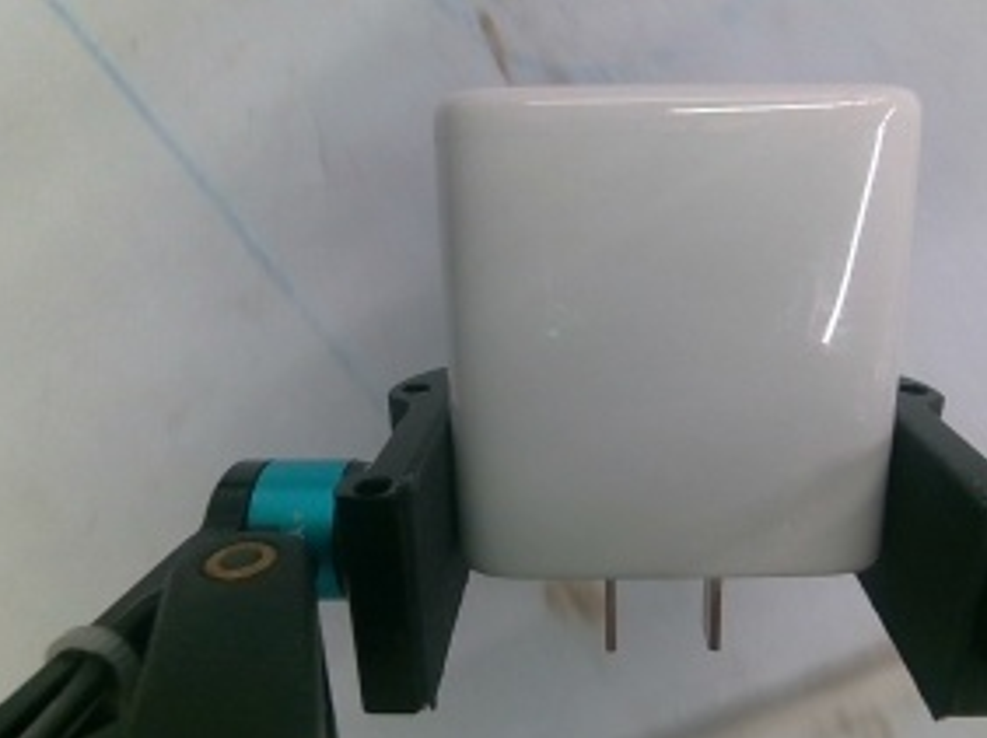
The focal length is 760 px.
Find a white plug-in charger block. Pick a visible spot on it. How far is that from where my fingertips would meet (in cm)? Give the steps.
Where the fingertips would meet: pixel (656, 429), depth ≈ 11.2 cm
White plug-in charger block: pixel (677, 218), depth ≈ 8.2 cm
Forward = object depth − fingertip depth = 8.2 − 11.2 = -3.0 cm
Right of the fingertips ≈ 0.0 cm
Down from the fingertips ≈ -2.3 cm
Total distance = √(forward² + right² + down²) = √((-3.0)² + 0.0² + (-2.3)²) = 3.8 cm
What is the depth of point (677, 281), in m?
0.083
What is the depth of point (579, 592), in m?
0.161
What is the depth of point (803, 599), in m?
0.160
